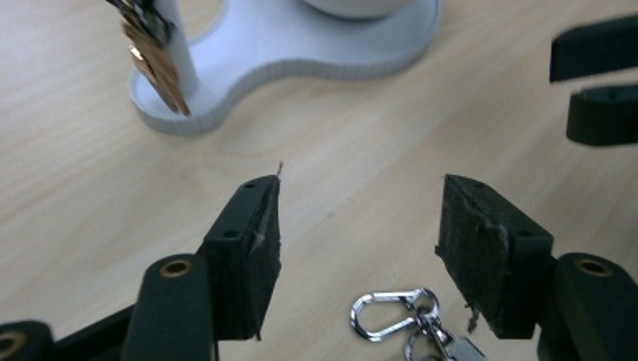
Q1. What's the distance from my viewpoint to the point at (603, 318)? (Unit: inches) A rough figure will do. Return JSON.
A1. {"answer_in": 2}

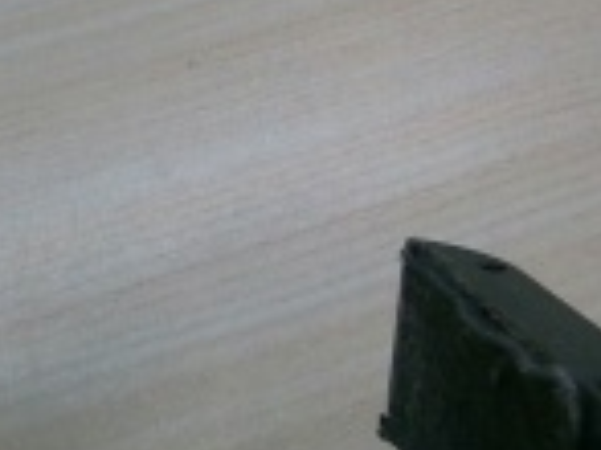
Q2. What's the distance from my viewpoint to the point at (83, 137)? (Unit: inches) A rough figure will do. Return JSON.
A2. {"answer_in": 6}

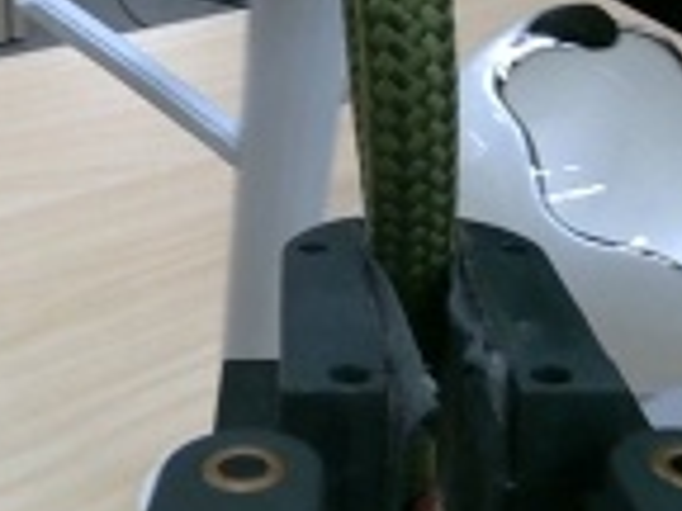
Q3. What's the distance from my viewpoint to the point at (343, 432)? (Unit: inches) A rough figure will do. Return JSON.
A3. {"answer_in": 3}

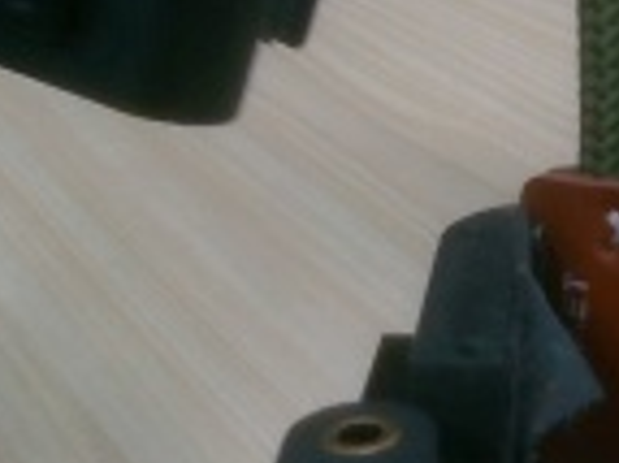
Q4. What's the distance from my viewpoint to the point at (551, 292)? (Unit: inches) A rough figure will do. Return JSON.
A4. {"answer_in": 3}

